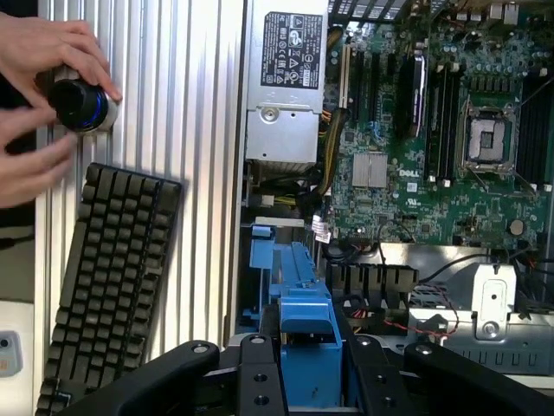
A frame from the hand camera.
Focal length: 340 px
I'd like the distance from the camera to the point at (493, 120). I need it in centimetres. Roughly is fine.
That's 45 cm.
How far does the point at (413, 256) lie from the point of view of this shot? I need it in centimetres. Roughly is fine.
Depth: 47 cm.
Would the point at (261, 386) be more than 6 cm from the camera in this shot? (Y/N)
Y
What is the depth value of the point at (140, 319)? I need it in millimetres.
It's 448 mm away.
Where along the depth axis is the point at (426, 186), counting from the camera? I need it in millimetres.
454 mm.
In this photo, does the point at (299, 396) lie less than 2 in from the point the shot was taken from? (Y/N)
N
